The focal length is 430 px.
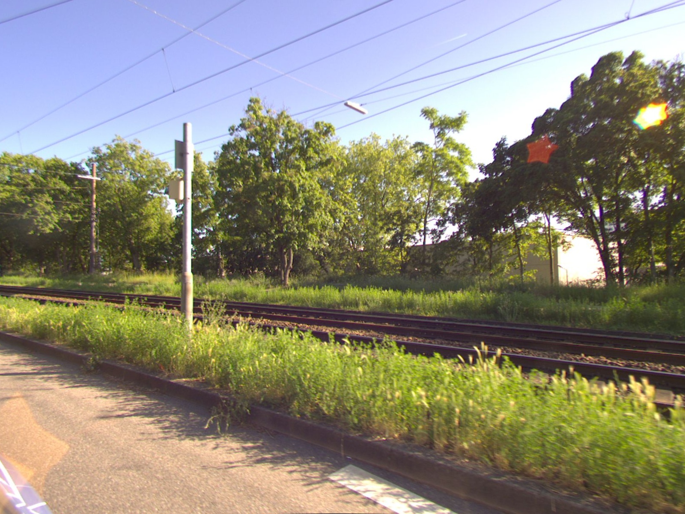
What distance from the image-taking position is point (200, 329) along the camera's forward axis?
1082 cm

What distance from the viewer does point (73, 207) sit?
4228 centimetres

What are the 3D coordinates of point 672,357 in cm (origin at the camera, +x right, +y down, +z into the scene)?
(577, 170, 749)

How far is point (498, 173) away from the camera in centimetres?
2364

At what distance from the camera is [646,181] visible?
61.6 feet

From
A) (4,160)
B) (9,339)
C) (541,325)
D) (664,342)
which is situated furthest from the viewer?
(4,160)

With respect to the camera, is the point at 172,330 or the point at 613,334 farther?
the point at 172,330

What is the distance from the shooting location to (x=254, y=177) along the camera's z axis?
24677 millimetres

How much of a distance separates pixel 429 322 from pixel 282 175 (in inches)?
555

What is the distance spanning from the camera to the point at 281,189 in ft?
77.5

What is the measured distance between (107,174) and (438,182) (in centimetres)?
3255

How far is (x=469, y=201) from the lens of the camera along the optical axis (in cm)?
2817

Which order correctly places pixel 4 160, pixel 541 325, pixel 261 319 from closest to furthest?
pixel 541 325 < pixel 261 319 < pixel 4 160

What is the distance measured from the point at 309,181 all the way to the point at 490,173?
1039 cm

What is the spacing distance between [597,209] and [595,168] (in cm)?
244

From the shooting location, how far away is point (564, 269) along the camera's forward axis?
120 feet

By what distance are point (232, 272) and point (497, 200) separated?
25.4 meters

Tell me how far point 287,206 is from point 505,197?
11.3 meters

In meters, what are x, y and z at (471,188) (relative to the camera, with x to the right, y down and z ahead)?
(9.25, -4.75, 30.60)

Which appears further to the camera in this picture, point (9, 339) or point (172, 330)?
point (172, 330)

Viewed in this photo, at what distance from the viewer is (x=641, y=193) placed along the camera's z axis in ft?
66.2

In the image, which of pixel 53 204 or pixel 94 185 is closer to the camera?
pixel 94 185

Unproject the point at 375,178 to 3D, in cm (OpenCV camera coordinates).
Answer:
(325, -754, 4225)
